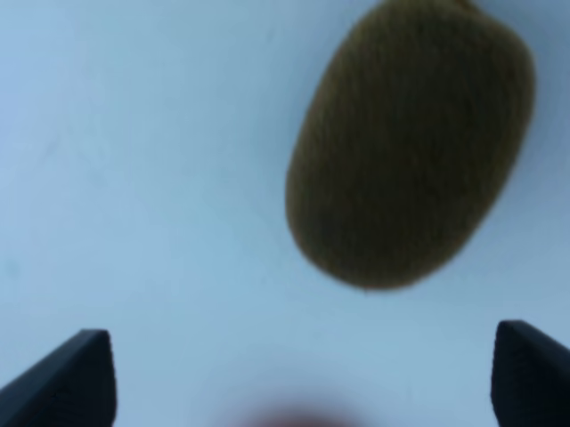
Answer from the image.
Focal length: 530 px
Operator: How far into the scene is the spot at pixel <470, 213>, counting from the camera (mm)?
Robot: Around 161 mm.
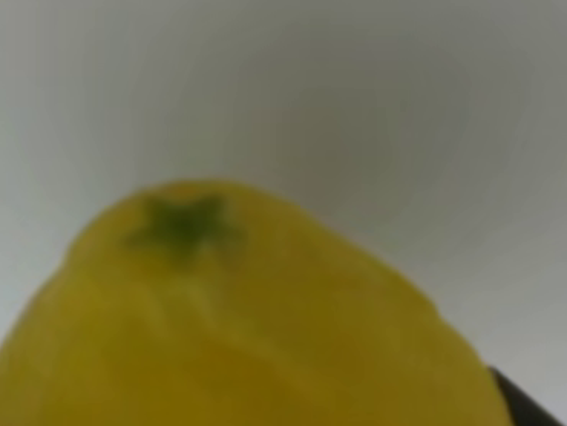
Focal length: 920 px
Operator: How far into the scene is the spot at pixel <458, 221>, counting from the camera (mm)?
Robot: Around 160 mm.
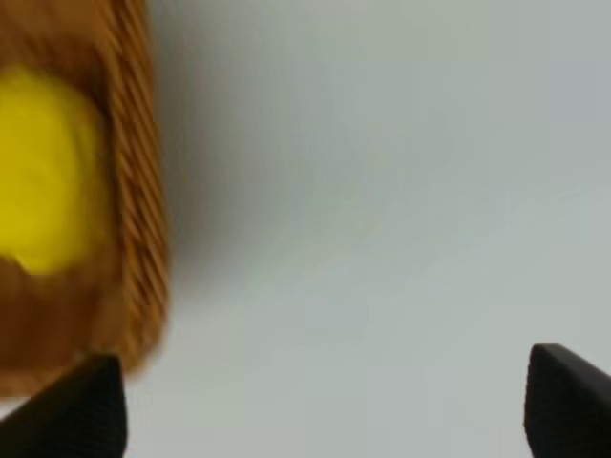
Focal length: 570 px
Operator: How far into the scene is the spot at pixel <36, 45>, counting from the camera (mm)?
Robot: Around 287 mm.
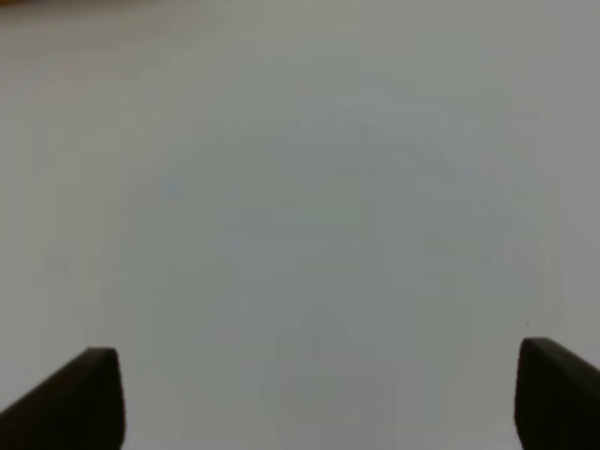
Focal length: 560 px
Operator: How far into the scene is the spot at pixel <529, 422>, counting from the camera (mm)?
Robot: Around 114 mm.
